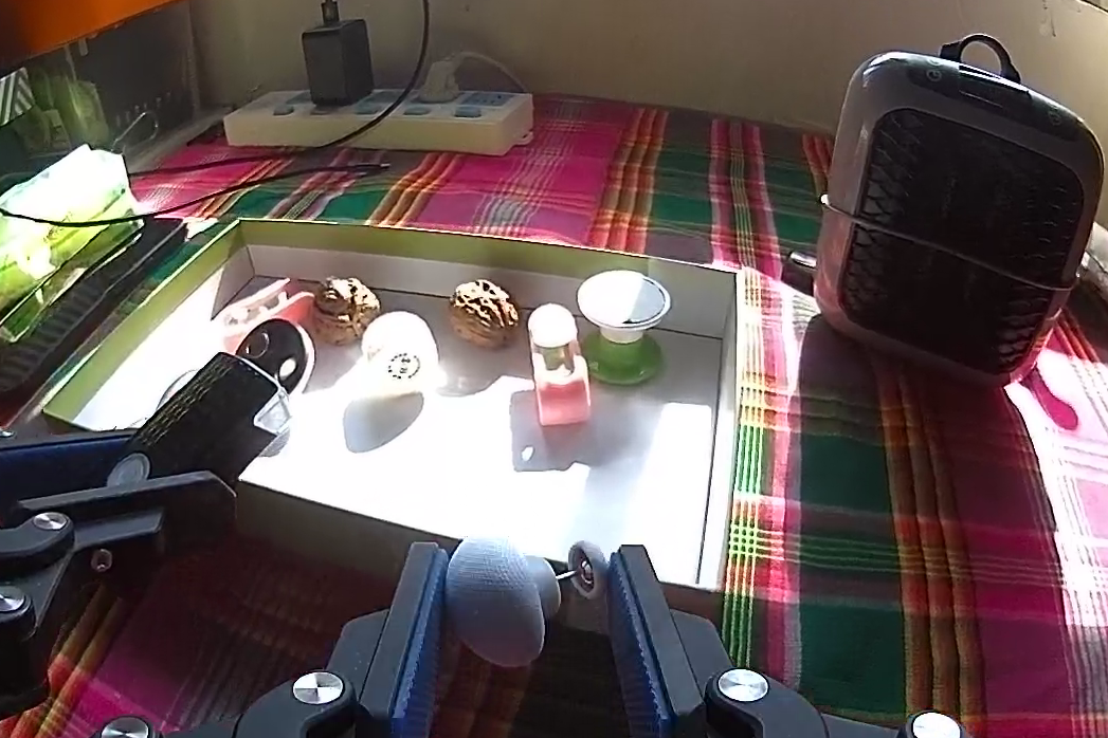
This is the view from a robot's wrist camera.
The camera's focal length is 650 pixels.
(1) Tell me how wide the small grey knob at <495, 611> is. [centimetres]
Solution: 1.8 centimetres
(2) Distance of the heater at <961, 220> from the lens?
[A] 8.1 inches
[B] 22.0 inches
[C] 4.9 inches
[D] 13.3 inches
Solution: [A] 8.1 inches
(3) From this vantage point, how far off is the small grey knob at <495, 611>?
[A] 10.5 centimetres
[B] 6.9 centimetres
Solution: [A] 10.5 centimetres
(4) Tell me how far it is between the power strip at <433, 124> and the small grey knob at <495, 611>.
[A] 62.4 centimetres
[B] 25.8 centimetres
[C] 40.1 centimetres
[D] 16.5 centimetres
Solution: [C] 40.1 centimetres
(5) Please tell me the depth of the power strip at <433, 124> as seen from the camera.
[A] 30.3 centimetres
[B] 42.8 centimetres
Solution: [B] 42.8 centimetres
